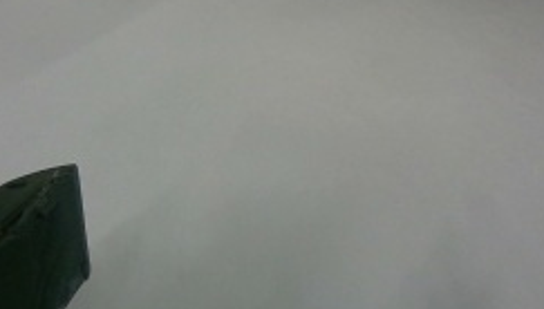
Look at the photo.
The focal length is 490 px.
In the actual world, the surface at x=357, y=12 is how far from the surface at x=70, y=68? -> about 12.8 centimetres
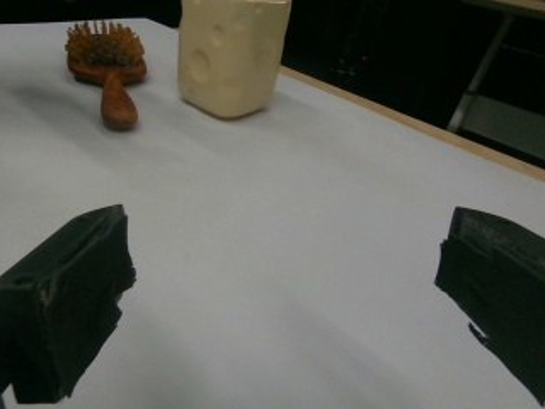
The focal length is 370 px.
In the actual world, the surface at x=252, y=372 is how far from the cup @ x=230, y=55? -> about 26.3 centimetres
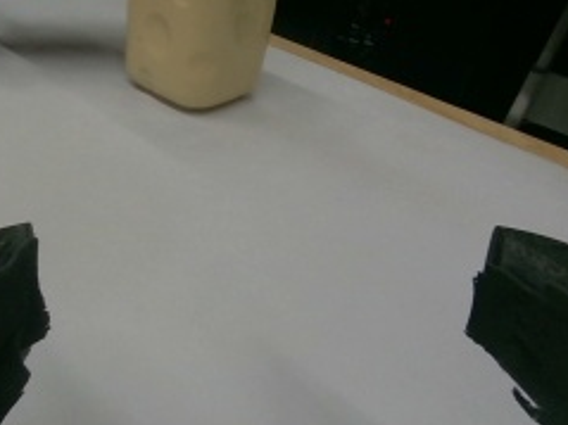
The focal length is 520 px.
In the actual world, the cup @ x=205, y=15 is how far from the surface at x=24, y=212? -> about 16.7 centimetres
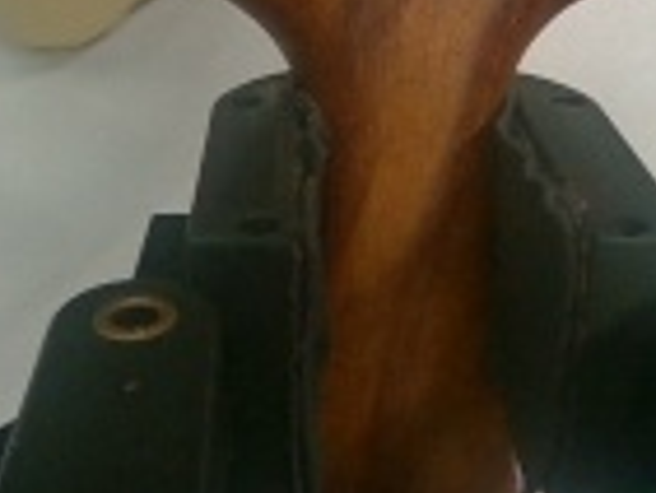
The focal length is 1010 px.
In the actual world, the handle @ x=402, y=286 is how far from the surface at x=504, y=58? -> about 2.3 centimetres
